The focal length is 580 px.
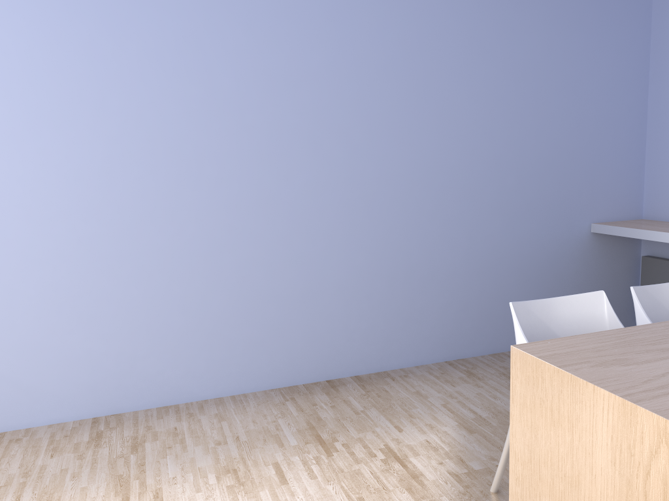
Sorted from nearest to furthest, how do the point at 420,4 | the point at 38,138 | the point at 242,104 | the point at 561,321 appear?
the point at 561,321 → the point at 38,138 → the point at 242,104 → the point at 420,4

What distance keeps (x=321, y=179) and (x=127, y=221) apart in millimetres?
1099

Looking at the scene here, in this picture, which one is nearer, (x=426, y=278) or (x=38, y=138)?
(x=38, y=138)

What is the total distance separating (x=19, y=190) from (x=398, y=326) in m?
2.27

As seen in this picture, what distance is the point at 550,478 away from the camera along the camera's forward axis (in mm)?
1762

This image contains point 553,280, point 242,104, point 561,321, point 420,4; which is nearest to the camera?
point 561,321

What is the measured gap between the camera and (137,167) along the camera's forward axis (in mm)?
3059

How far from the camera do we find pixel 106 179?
3017 mm

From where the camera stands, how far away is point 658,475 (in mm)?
1377

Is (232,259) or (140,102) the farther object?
(232,259)

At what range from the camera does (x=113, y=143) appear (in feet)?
9.86

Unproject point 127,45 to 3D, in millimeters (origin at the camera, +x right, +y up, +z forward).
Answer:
(-1061, 1051, 2963)

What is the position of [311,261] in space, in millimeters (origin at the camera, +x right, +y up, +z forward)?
(-138, -68, 3438)

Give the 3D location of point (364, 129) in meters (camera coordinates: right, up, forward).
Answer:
(0.18, 0.72, 3.44)

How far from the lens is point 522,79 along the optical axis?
3735 millimetres

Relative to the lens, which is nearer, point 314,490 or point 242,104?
point 314,490

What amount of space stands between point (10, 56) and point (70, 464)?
197 centimetres

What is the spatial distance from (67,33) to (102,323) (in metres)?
1.49

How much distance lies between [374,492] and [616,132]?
3053 millimetres

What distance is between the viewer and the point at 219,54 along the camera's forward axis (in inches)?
123

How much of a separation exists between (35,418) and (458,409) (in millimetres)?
2242

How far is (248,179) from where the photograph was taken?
325 centimetres

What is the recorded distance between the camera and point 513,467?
76.5 inches
